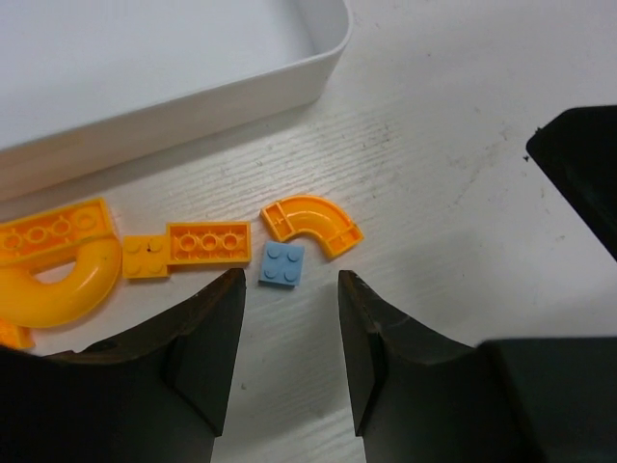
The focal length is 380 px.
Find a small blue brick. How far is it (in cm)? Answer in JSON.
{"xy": [281, 265], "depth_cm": 15.1}
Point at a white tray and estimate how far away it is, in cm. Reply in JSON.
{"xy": [110, 82], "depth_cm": 15.3}
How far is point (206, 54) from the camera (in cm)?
16.2
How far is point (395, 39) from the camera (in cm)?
18.4
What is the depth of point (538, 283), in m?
0.183
